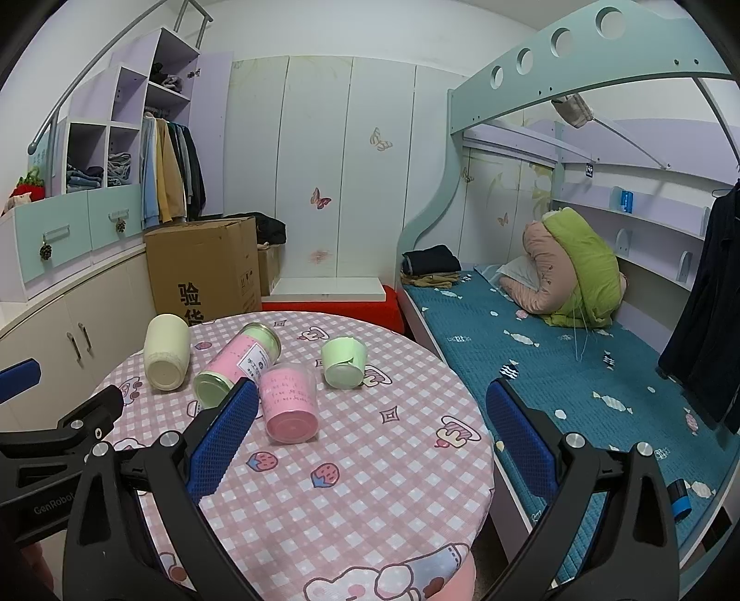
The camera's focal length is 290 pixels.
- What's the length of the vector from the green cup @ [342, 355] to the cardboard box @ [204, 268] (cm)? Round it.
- Roughly 91cm
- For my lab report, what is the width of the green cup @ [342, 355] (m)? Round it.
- Roughly 0.05m
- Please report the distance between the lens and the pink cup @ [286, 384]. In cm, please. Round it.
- Roughly 28cm
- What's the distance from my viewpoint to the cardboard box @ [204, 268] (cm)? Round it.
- Roughly 99cm
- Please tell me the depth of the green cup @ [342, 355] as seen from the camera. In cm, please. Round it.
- Roughly 35cm
